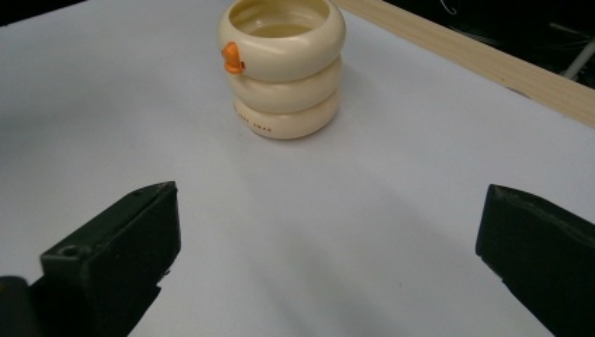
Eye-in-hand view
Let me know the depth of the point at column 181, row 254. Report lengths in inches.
8.9 inches.
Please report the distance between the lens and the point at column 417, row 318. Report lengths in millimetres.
192 millimetres.
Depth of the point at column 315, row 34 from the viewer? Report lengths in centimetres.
22.0 centimetres.
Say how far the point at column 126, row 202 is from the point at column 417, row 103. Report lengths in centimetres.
29.7 centimetres.
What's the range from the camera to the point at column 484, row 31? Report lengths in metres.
1.497 metres.
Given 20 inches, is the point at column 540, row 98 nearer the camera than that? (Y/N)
Y.
